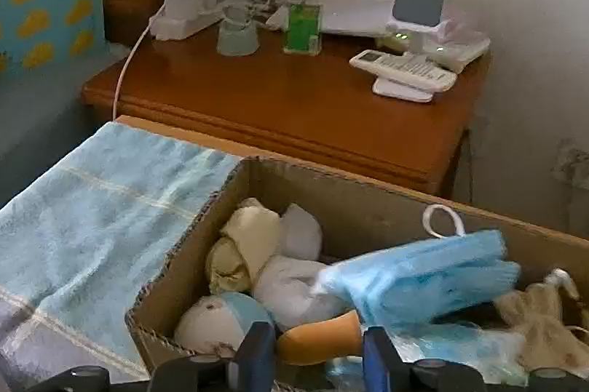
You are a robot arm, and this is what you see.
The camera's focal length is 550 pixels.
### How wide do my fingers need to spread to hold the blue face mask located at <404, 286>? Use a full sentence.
The blue face mask located at <404, 286> measures 38 mm across.

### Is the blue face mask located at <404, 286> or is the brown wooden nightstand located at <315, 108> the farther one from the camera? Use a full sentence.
Comparing the blue face mask located at <404, 286> with the brown wooden nightstand located at <315, 108>, the object at greater depth is the brown wooden nightstand.

